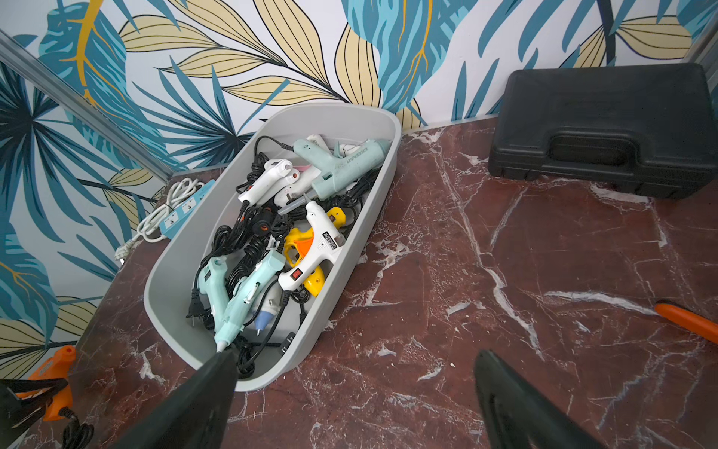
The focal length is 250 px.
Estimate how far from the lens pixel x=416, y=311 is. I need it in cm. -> 35.7
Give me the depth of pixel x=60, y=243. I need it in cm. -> 57.0
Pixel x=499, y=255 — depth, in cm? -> 36.2
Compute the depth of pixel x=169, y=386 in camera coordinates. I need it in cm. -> 41.6
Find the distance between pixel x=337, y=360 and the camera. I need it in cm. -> 35.6
